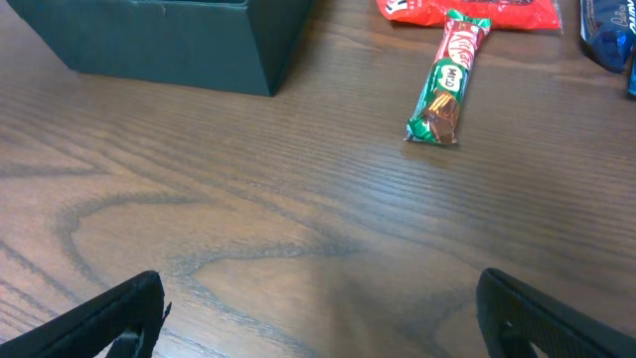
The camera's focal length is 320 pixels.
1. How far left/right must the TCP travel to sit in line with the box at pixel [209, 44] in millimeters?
Left 76 millimetres.
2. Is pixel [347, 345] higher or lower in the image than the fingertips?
Lower.
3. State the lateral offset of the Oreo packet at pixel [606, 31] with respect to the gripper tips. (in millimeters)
Right 217 millimetres.
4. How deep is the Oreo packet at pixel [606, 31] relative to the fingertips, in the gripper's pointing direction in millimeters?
About 193 millimetres.
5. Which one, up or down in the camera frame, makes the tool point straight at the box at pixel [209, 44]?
Up.
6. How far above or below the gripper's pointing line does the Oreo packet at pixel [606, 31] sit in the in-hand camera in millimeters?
Up 71 millimetres.
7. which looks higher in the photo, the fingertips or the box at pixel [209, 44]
The box at pixel [209, 44].
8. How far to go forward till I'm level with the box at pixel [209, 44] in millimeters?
About 172 millimetres.
